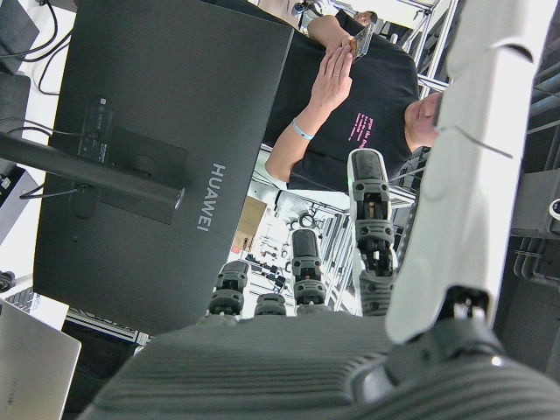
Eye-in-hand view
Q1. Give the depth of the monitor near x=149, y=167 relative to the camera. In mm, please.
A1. Estimated at 613mm.

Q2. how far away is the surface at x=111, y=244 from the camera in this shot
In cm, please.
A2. The depth is 64.8cm.

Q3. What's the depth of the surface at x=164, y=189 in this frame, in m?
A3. Around 0.545m.

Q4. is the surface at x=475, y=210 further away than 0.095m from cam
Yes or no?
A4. no

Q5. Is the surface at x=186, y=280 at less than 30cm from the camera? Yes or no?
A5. no

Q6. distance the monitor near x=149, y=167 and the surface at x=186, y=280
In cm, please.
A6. About 18.6cm, straight-line.

